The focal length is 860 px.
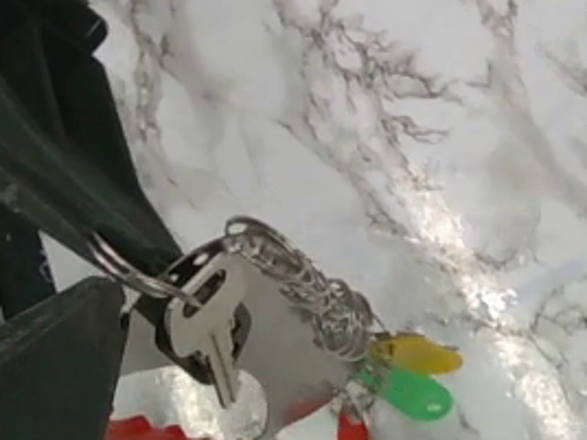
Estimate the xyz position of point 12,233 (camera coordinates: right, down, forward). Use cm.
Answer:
(-15.1, 0.7, 48.9)

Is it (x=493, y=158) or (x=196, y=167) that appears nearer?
(x=493, y=158)

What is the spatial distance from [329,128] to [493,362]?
154 millimetres

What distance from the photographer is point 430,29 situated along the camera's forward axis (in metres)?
0.472

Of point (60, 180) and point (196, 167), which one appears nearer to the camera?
point (60, 180)

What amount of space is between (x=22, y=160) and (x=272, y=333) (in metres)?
0.076

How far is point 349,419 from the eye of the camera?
0.382m

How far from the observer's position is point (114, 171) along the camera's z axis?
22.5cm

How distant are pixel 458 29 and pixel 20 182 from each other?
326 mm

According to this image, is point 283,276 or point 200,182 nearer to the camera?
point 283,276

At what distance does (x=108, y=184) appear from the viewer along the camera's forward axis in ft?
0.678

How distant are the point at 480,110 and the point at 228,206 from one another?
0.141 m

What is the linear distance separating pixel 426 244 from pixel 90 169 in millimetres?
243

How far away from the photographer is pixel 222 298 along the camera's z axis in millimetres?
204

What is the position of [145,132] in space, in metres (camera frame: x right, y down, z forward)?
(-0.081, -0.049, 0.492)

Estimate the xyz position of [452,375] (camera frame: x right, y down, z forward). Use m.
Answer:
(0.073, 0.071, 0.390)

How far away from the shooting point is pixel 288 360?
24.0 cm

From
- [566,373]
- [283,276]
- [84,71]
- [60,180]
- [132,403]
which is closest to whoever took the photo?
[60,180]

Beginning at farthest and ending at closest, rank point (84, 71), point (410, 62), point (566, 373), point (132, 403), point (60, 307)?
point (410, 62)
point (132, 403)
point (566, 373)
point (84, 71)
point (60, 307)

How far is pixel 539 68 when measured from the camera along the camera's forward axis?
443mm

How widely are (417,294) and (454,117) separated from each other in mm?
99

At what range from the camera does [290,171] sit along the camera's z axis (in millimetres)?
457

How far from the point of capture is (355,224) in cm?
43.4
